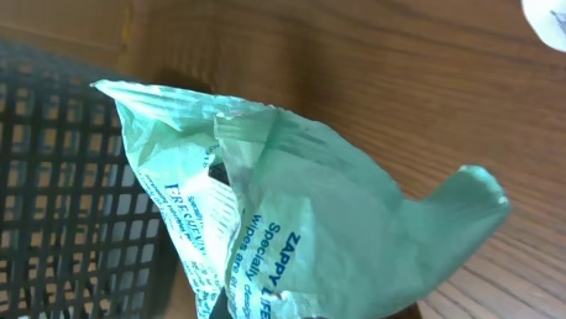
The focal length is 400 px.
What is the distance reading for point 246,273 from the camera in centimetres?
7.1

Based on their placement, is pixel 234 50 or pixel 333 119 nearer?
pixel 333 119

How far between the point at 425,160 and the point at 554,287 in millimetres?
105

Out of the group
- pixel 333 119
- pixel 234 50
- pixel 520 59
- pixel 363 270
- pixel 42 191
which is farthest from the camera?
pixel 234 50

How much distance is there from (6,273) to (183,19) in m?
0.413

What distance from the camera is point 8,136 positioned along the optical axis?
0.361 metres

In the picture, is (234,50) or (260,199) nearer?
(260,199)

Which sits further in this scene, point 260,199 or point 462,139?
point 462,139

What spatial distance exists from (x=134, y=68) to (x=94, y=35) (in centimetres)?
11.6

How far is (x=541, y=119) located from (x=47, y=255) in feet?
1.501

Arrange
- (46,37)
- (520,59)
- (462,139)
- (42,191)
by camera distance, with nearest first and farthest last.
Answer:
(520,59), (462,139), (42,191), (46,37)

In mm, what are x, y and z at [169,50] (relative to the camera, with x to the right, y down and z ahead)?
(-182, -175, 637)

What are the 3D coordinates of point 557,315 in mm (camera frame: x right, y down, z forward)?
(147, 84, 219)

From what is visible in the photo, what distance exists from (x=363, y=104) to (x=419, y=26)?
0.070m

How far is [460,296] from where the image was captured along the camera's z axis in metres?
0.258

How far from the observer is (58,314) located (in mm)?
449

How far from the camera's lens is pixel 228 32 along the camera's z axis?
50.2cm

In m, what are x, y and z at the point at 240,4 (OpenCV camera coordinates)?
(-0.052, -0.187, 0.484)

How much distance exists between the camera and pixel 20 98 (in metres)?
0.365

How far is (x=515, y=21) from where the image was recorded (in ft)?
0.812

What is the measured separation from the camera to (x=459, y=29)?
0.274 meters

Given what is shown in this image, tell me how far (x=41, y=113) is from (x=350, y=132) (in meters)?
0.294

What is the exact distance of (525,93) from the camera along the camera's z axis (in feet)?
0.788
